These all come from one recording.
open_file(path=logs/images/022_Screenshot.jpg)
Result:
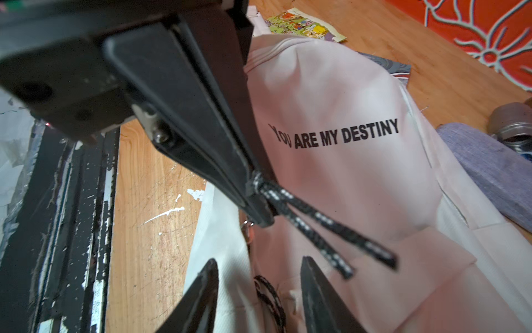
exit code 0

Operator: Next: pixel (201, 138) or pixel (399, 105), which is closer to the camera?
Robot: I'd say pixel (201, 138).
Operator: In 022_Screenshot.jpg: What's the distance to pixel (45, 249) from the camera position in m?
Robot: 0.224 m or so.
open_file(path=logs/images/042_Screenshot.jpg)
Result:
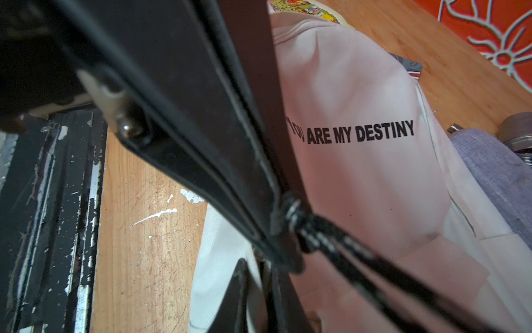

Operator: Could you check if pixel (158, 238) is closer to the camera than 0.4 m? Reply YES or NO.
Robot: YES
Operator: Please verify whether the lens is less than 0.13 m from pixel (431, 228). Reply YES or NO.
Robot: NO
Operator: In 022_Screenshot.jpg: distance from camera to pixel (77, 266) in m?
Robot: Close to 0.217 m.
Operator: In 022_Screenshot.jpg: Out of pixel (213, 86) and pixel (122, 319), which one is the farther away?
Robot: Pixel (122, 319), it's more distant.
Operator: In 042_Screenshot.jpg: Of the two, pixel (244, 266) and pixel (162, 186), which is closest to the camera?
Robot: Pixel (244, 266) is closest.
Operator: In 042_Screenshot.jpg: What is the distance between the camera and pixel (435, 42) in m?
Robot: It's roughly 0.394 m from the lens.
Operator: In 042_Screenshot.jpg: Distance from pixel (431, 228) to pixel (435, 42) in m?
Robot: 0.404 m
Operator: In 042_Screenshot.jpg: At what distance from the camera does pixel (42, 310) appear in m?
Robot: 0.186 m from the camera.
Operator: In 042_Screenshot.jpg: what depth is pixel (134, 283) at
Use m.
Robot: That's 0.196 m.
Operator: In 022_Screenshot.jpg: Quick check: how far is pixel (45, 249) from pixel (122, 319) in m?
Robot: Around 0.134 m.
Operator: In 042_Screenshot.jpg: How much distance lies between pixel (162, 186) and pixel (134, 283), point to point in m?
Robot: roughly 0.101 m
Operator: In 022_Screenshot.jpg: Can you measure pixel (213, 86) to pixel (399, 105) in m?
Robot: Just about 0.250 m.
